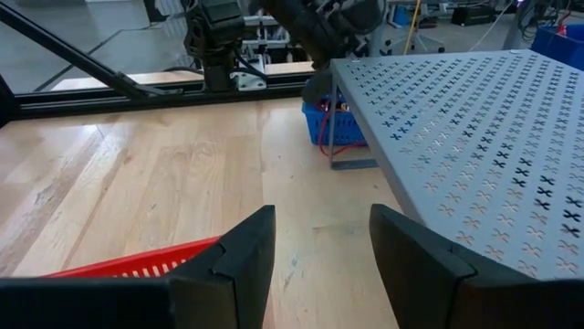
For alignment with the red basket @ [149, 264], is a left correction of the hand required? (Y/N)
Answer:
Y
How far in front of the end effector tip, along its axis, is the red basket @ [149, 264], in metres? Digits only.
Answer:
0.08
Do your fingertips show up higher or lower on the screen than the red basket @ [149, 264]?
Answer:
higher
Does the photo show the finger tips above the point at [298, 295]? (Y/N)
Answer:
Y
